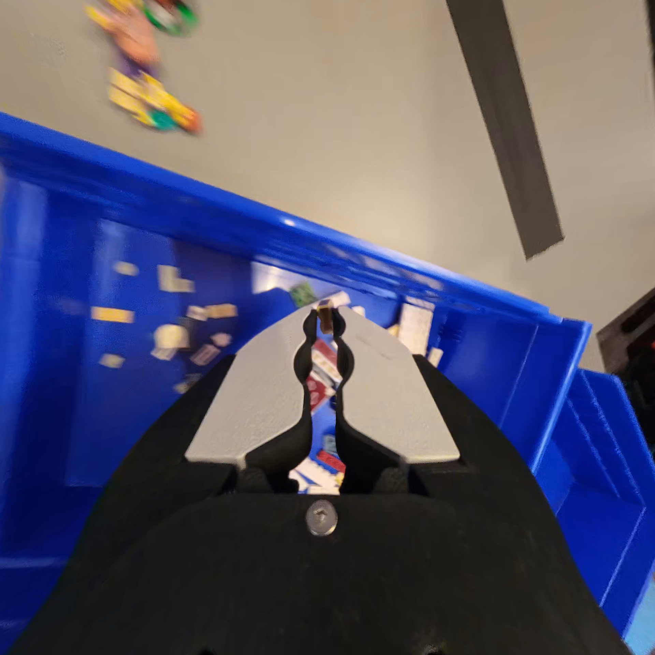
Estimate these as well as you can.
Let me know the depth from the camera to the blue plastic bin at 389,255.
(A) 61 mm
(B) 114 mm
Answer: (B)
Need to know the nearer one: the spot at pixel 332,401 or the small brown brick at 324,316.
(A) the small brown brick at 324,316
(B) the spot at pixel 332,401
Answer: (A)
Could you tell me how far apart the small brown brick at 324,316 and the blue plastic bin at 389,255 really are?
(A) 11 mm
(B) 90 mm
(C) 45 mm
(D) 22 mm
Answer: (C)
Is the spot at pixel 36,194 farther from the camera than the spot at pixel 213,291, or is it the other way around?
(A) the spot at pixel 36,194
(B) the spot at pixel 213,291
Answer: (B)
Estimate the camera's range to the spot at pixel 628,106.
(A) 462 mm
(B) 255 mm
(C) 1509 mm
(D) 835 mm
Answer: (B)
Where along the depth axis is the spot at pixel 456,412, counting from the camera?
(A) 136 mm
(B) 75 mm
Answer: (B)
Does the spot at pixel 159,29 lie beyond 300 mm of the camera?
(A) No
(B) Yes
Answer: (A)
